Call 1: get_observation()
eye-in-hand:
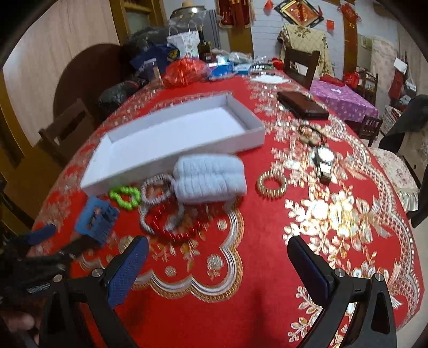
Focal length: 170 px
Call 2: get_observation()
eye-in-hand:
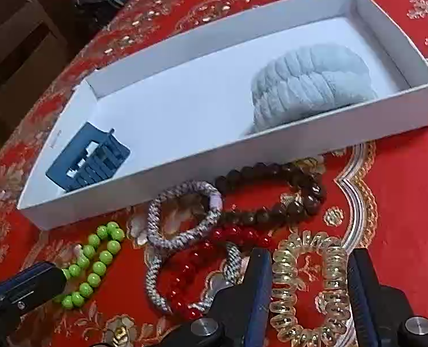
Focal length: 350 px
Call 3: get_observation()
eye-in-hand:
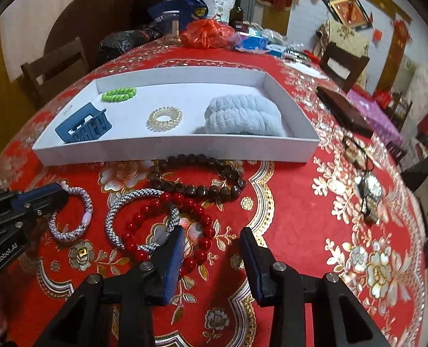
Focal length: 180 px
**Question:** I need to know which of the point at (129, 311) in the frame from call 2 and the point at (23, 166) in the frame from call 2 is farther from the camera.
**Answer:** point at (23, 166) in the frame from call 2

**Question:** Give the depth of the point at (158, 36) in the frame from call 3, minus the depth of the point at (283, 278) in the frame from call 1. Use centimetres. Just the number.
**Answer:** 76

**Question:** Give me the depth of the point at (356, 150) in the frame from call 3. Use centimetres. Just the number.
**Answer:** 21

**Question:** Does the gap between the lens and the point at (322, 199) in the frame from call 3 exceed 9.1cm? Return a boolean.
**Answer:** true

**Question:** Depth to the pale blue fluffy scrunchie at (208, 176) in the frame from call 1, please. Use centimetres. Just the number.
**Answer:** 17

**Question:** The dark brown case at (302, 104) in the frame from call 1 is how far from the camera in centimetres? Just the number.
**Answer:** 33

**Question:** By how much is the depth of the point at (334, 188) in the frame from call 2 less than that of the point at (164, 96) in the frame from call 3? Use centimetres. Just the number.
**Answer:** 6

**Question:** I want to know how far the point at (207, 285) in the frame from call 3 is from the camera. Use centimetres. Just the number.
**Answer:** 10

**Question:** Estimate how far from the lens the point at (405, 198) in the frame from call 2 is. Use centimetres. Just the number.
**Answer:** 17

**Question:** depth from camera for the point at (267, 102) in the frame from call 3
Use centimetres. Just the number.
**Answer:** 17

